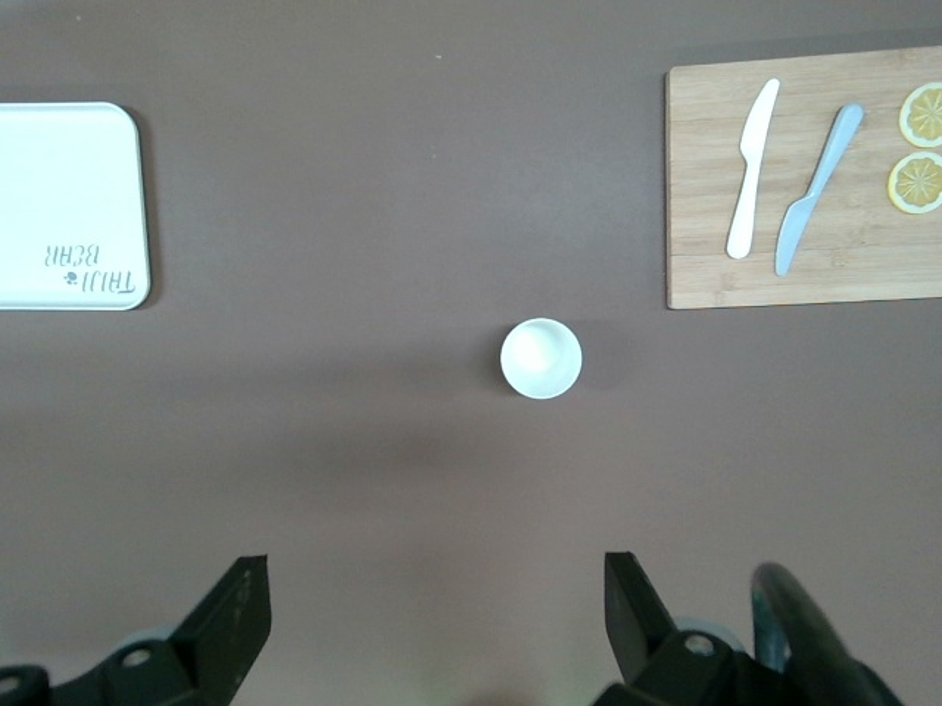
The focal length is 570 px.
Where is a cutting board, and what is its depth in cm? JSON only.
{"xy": [864, 250], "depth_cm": 57.5}
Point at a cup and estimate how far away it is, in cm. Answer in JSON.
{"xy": [540, 353], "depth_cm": 60.2}
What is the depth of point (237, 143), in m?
0.607
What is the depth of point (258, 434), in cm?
65.4
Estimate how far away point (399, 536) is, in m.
0.663
